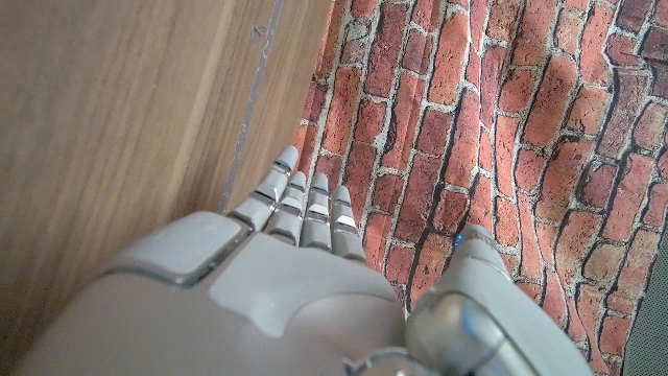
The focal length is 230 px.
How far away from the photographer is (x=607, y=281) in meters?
0.541

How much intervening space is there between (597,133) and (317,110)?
604 mm

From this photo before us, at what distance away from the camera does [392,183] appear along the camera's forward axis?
50.9 centimetres

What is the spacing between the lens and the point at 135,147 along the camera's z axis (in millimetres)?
117

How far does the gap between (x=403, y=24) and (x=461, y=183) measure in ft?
1.108

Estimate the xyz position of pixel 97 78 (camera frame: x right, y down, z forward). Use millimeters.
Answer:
(-96, -43, 93)

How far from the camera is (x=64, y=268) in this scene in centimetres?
9.7

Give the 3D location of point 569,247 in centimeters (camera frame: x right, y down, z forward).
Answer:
(54.7, 11.1, 54.8)

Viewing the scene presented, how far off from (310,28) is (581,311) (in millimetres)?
832

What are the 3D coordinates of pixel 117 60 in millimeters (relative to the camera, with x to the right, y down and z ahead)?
(-94, -53, 98)

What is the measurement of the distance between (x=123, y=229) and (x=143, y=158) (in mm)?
36

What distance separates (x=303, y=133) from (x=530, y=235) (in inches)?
21.93

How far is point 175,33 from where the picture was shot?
0.125m

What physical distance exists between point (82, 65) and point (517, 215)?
660 mm

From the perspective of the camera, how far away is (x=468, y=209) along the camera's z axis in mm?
489

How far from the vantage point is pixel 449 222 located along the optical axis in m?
0.505

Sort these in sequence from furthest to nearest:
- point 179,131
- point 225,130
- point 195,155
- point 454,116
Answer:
point 454,116, point 225,130, point 195,155, point 179,131

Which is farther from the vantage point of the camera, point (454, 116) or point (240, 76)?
point (454, 116)

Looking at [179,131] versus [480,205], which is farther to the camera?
[480,205]

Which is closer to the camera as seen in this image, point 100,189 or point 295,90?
point 100,189

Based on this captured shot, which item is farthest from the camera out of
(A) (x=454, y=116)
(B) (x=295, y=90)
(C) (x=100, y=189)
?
(A) (x=454, y=116)

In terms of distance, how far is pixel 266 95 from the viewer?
27.6 centimetres

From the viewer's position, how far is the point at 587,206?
52.1cm
